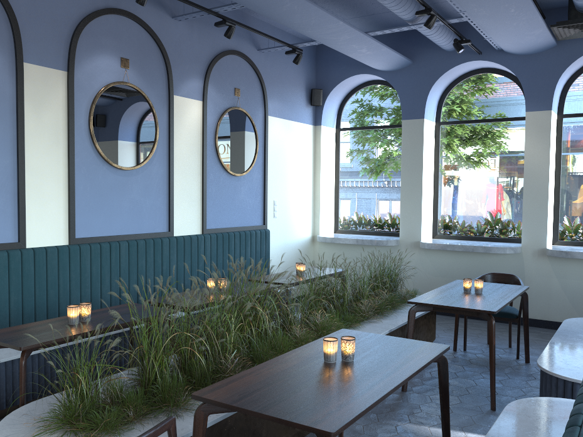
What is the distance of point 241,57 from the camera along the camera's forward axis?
6.96 metres

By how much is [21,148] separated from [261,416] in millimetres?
3404

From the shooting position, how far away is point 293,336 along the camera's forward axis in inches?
165

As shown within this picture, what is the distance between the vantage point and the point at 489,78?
767 cm

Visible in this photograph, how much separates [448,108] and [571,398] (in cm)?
513

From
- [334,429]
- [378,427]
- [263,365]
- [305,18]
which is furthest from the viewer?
[305,18]

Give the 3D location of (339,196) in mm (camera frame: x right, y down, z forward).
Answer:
(765, -352, 8952)

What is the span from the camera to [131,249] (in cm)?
547

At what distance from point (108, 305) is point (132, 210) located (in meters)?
0.96

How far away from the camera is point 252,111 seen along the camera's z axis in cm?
721

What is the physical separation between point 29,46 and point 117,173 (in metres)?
1.35

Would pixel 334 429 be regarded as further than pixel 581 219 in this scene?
No

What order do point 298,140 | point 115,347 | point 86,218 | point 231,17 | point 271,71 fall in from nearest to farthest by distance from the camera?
point 115,347 < point 86,218 < point 231,17 < point 271,71 < point 298,140

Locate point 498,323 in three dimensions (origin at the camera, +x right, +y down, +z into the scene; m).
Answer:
(2.66, 1.35, 7.16)

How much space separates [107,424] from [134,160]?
339 centimetres

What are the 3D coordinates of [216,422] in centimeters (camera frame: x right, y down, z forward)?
(-38, 105, 284)

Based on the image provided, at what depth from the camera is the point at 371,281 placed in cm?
565

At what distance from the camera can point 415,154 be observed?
25.4ft

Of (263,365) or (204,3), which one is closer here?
(263,365)

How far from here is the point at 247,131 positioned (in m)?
7.12

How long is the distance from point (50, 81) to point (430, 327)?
433cm

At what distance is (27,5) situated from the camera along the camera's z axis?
456 centimetres

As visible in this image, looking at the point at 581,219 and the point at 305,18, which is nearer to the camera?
the point at 305,18
